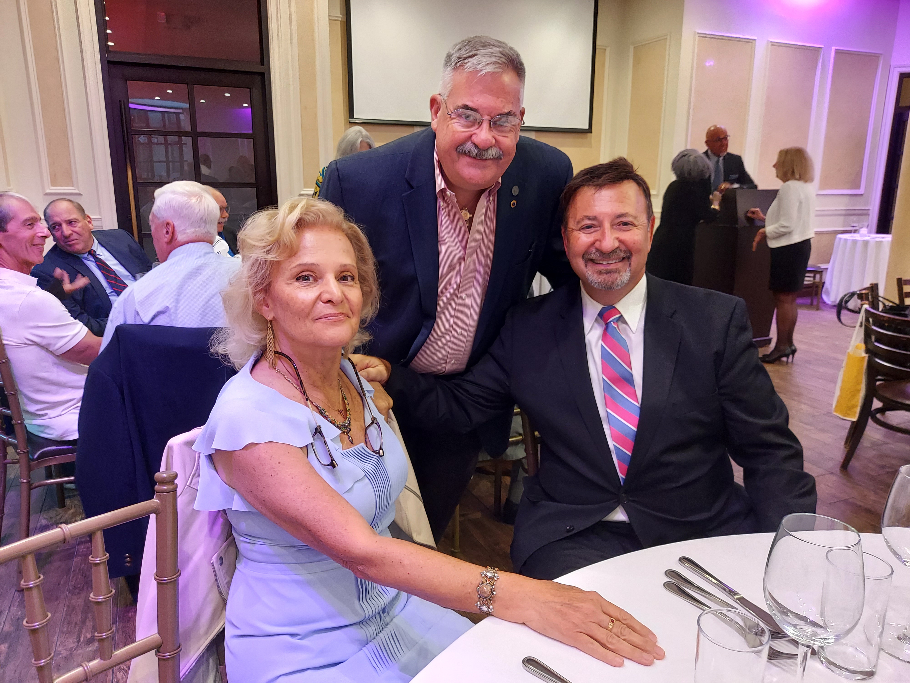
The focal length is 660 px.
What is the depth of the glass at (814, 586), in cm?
67.9
